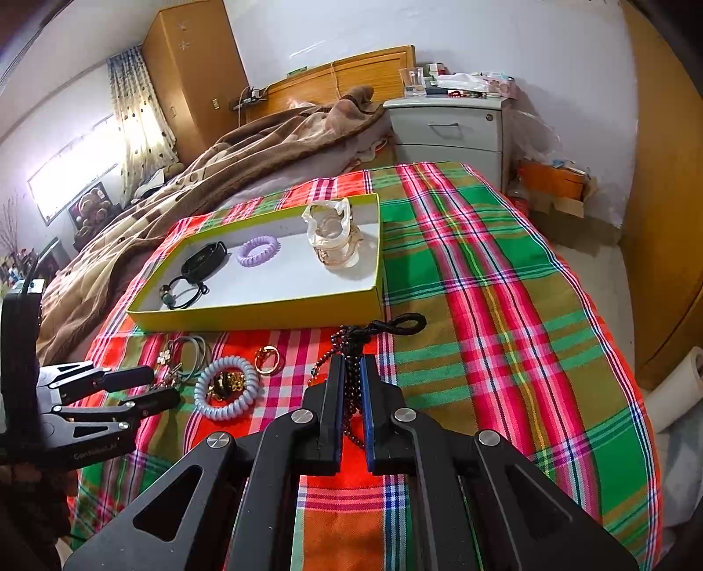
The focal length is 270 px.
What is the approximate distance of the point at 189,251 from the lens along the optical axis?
0.333 m

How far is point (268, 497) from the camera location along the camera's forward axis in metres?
0.044

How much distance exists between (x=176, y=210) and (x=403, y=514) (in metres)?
0.716

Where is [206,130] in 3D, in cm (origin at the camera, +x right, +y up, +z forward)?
(-106.6, 123.0, 153.5)

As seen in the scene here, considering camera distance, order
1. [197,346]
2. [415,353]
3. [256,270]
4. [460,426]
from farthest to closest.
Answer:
[256,270] > [197,346] > [415,353] > [460,426]

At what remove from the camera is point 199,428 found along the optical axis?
15.0 cm

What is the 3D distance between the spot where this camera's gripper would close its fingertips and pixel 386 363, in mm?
43

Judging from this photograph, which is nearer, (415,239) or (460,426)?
(460,426)

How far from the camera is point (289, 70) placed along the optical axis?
1.319 metres

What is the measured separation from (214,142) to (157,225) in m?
1.564

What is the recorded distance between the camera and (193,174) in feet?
3.179

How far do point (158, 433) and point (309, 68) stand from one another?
5.855 ft

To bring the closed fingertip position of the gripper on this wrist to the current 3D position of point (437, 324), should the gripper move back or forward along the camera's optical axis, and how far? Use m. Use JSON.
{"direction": "forward", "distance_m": 0.047}

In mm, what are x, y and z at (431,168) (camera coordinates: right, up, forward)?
(127, 198, 375)

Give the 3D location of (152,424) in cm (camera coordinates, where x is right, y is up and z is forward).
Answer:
(-16.0, -10.5, 15.7)

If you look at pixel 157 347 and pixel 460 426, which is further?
pixel 157 347

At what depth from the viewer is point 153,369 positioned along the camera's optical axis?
0.667 feet

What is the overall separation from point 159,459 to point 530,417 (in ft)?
0.805

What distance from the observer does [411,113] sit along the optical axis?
722 mm

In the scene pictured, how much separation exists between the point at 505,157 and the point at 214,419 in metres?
0.969

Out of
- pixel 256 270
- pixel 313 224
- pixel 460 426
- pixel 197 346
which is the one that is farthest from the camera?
pixel 256 270

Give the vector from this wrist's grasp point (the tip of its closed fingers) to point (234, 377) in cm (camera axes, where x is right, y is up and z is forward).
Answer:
(-8.4, -2.2, 4.7)

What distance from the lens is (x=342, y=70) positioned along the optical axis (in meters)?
1.067

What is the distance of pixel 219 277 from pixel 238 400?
167 millimetres

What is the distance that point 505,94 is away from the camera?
26.40 inches

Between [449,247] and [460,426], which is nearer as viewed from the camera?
[460,426]

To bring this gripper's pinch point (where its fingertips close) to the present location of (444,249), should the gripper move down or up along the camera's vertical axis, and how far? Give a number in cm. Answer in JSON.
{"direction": "up", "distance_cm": 7.7}
